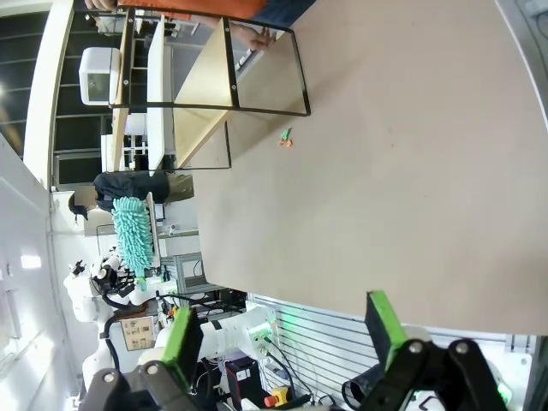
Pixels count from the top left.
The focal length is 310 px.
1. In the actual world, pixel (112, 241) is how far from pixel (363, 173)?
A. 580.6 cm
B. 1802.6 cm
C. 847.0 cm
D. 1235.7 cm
A. 580.6 cm
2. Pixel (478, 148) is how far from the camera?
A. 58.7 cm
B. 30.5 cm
B. 30.5 cm
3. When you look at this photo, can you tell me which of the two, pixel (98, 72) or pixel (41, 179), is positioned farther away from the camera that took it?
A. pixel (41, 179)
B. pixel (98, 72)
A. pixel (41, 179)
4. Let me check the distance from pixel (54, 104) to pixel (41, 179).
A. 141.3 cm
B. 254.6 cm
A. 141.3 cm
